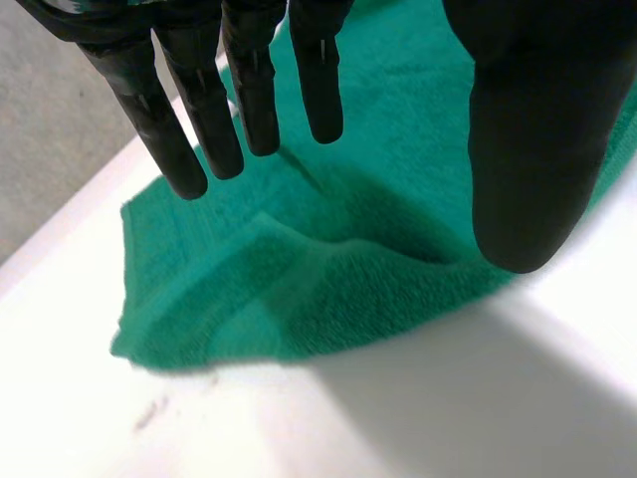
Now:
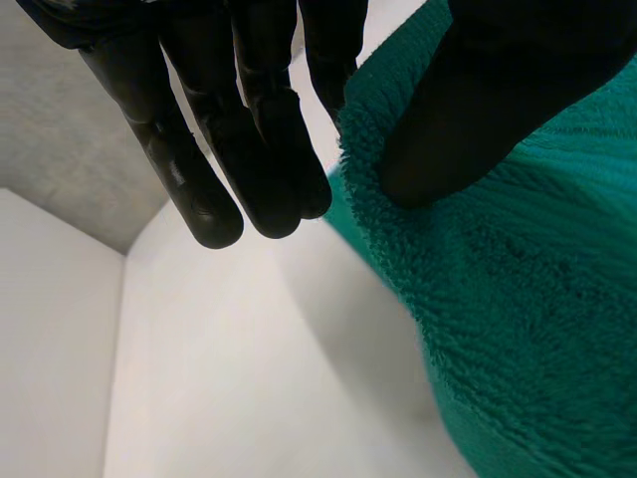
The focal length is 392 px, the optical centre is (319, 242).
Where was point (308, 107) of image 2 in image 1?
hidden
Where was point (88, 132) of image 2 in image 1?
out of view
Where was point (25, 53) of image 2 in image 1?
out of view
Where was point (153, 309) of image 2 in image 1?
out of view
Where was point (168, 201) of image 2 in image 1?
[32, 236]
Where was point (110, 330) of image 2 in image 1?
out of view
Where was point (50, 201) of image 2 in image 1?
out of view
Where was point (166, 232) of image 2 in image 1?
[22, 269]
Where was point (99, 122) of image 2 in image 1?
out of view
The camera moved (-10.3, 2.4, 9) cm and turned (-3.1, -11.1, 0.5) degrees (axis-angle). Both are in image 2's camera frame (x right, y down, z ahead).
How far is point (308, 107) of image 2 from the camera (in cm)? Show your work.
Same point in image 1: hidden, so can't triangulate
Estimated depth ≈ 49.7 cm
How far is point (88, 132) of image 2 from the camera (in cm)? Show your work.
Same point in image 1: out of view, so can't triangulate
Estimated depth ≈ 57.4 cm
